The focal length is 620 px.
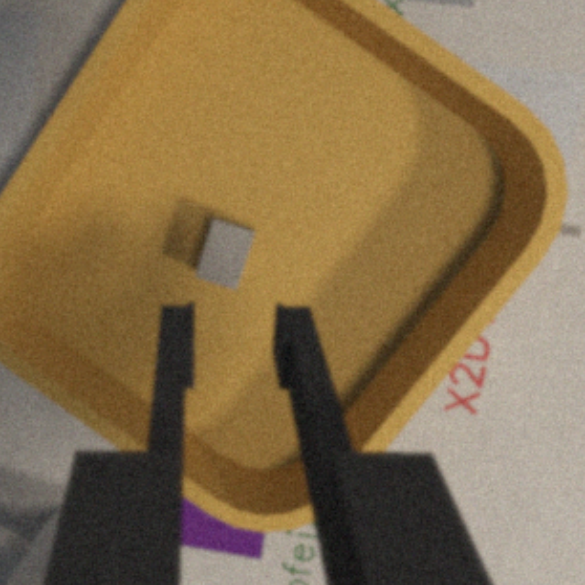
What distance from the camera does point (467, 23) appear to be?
0.269 metres

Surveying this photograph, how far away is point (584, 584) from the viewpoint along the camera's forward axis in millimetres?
323

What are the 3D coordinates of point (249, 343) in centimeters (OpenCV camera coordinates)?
(-2.1, 2.3, 28.9)

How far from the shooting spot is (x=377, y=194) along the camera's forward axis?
278 millimetres

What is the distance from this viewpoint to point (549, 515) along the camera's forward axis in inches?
12.41

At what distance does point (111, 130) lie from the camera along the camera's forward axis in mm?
266

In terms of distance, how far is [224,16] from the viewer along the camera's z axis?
0.259 metres

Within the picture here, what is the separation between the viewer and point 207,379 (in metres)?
0.291

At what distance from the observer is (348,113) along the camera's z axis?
10.66 inches

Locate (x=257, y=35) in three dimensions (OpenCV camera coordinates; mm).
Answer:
(-16, -112, 262)

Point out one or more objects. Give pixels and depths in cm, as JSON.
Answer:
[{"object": "tray", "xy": [283, 151], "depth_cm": 27.2}, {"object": "block", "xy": [224, 253], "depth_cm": 26.4}]
